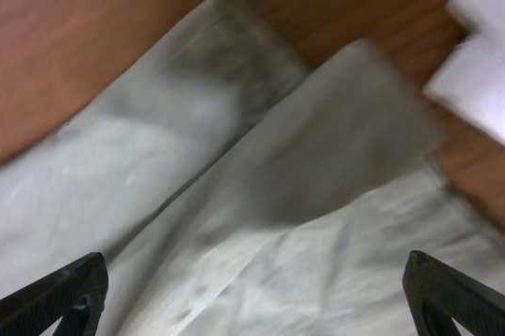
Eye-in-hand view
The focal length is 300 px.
Looking down the gripper's axis, the fingertips are behind the cloth at (242, 206) by 5.7 centimetres.
Compared with the fingertips, the cloth at (242, 206) sits off to the side by 0.6 centimetres left.
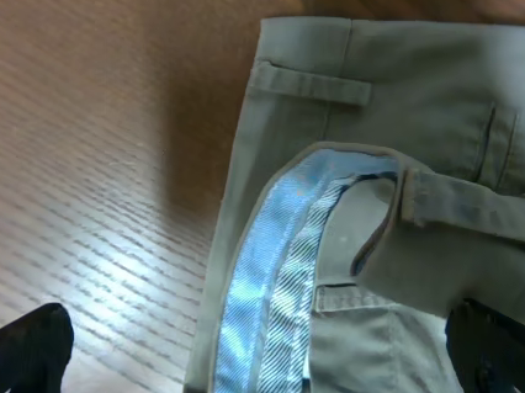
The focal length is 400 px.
Looking down the gripper's axis, the fingertips are behind the cloth at (510, 105) by 10.5 centimetres.
Compared with the fingertips, the cloth at (510, 105) sits off to the side by 11.3 centimetres right.
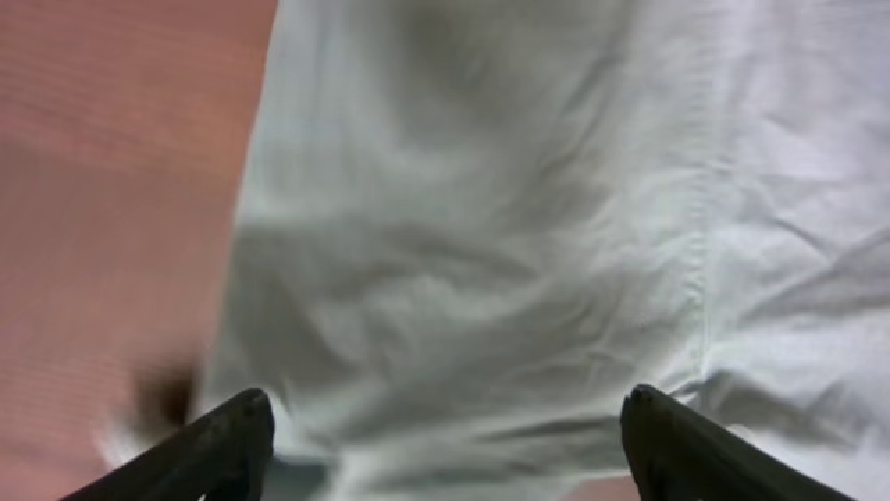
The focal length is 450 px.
Looking down the gripper's axis, the fingertips are behind the white cloth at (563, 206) by 19.1 centimetres.
Compared with the fingertips, the white cloth sits off to the side by 7.2 centimetres right.
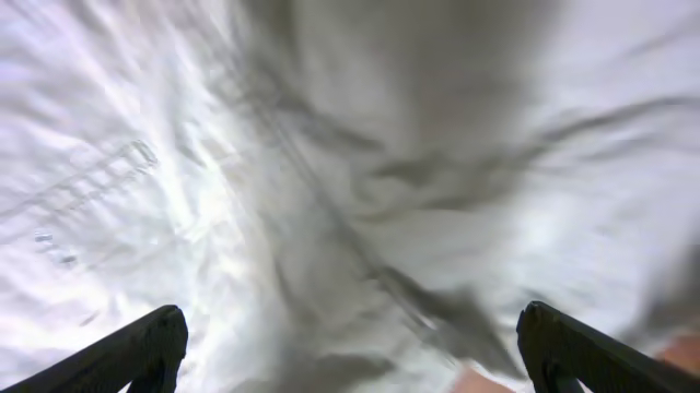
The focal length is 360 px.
Looking down the gripper's axis, the fingertips are behind the cloth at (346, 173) by 12.7 centimetres.
Compared with the fingertips, the cloth sits off to the side by 0.3 centimetres left.
